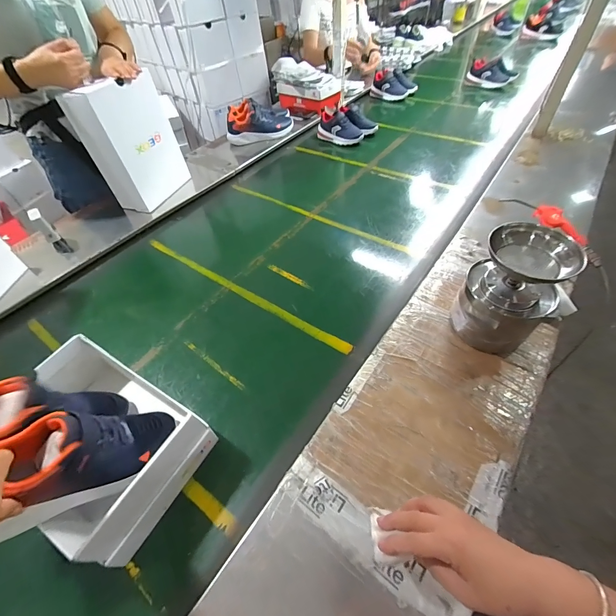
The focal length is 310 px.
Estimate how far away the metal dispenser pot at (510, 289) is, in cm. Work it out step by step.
Edges: (550, 227), (493, 354)
Physical size: about 23.2 cm
Size in the image = sqrt((550 - 493)^2 + (354 - 227)^2) = 139 px
Distance from the camera = focal length * physical size / size in the image = 310 * 23.2 / 139 = 51.7 cm
